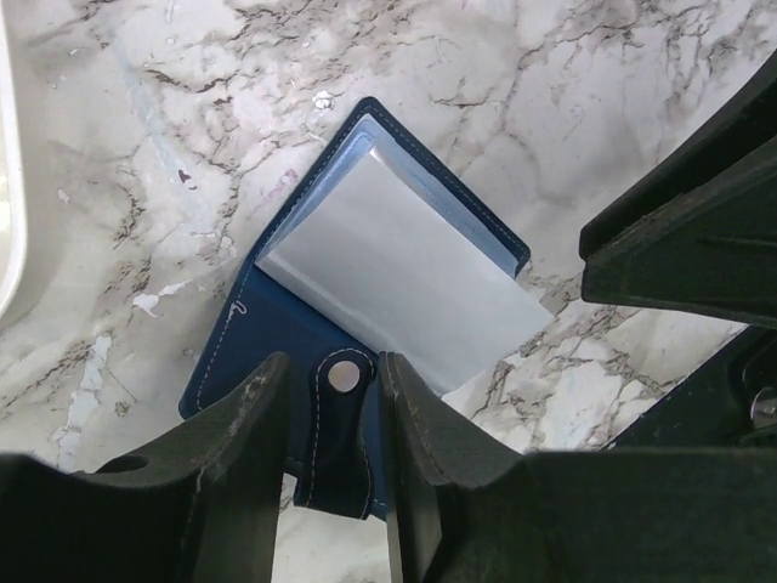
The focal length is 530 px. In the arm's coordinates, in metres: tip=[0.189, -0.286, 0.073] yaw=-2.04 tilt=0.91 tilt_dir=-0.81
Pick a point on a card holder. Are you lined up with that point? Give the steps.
Card holder: at (266, 324)
Where the gripper would land if it went straight down: (333, 362)
Error right in the picture: about -0.010 m
Error up in the picture: about 0.008 m
Picture right, in the arm's axes = (cos(yaw), sin(yaw)) = (cos(-2.04), sin(-2.04)) = (-0.452, -0.892)
Picture up, in the arm's axes = (-sin(yaw), cos(yaw)) = (0.892, -0.452)
Move = error right * picture right + error up * picture up = -0.010 * (-0.452, -0.892) + 0.008 * (0.892, -0.452) = (0.012, 0.005) m
Goal = tip + move = (0.189, -0.286) + (0.012, 0.005) = (0.201, -0.281) m
Distance to move = sqrt(0.012^2 + 0.005^2) = 0.013 m
Lined up (within 0.02 m)? 0.013 < 0.02, so yes
